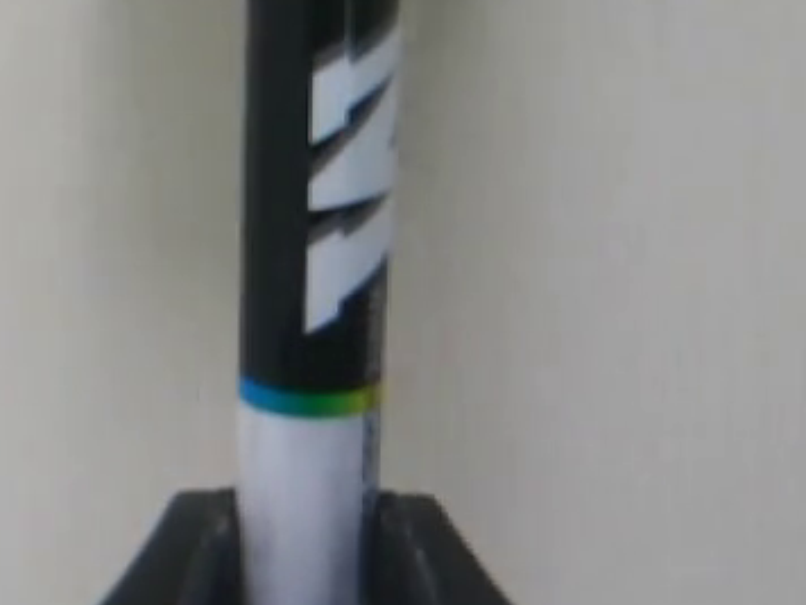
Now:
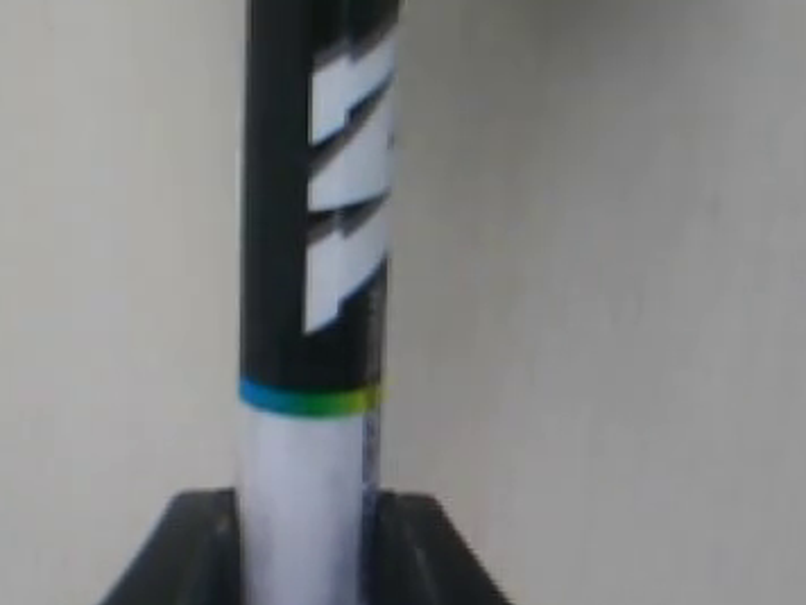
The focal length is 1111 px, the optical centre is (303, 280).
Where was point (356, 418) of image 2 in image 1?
moved
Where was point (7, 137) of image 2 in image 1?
out of view
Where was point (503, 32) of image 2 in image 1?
out of view
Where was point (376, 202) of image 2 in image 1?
moved
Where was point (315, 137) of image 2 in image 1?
moved
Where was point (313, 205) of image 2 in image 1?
moved
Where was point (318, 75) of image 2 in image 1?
moved
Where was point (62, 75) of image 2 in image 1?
out of view
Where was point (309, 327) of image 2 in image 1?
moved
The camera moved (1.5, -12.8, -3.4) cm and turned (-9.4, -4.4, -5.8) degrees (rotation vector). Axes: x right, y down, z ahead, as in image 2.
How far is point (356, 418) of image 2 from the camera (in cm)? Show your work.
Same point in image 1: it moved, so can't triangulate
Depth ≈ 9.9 cm
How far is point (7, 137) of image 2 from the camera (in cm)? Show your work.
Same point in image 1: out of view, so can't triangulate
Depth ≈ 18.0 cm
